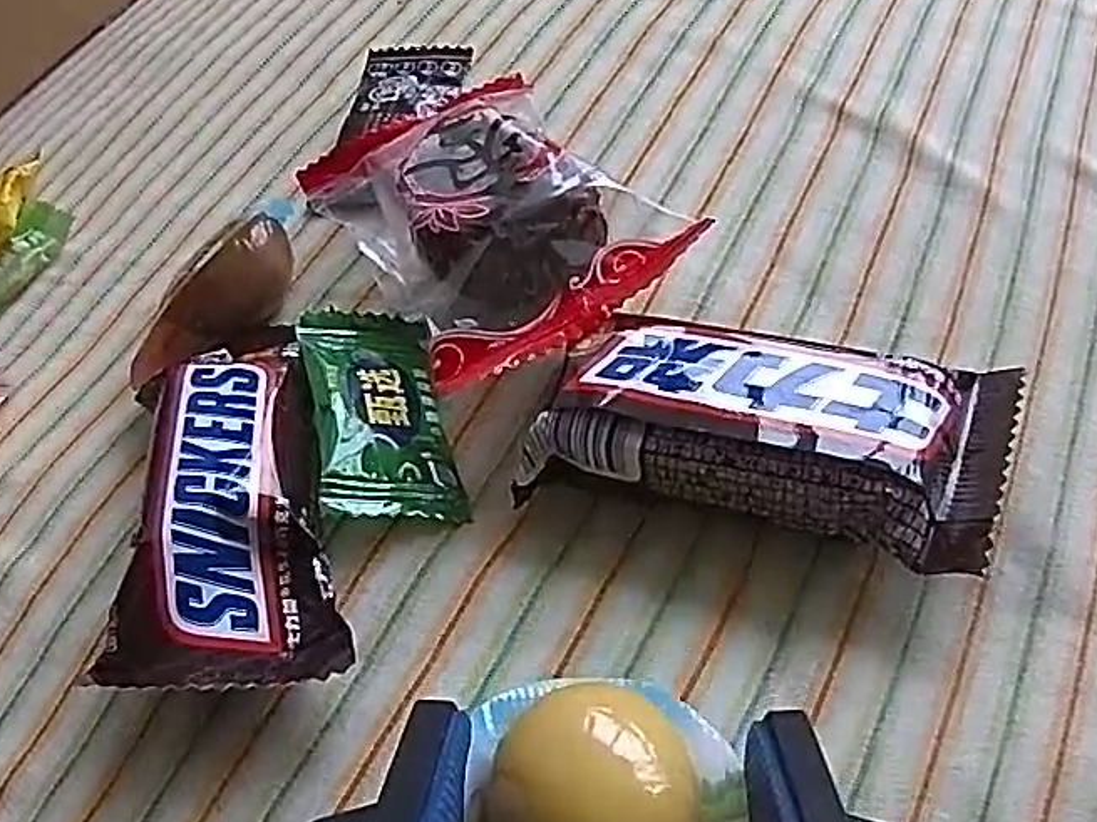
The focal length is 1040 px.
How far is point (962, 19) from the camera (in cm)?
24.1
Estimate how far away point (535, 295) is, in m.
0.173
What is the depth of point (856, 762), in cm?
13.7
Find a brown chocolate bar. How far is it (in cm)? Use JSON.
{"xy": [228, 526], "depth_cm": 15.1}
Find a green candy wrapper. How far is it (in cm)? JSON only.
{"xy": [379, 422], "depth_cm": 17.1}
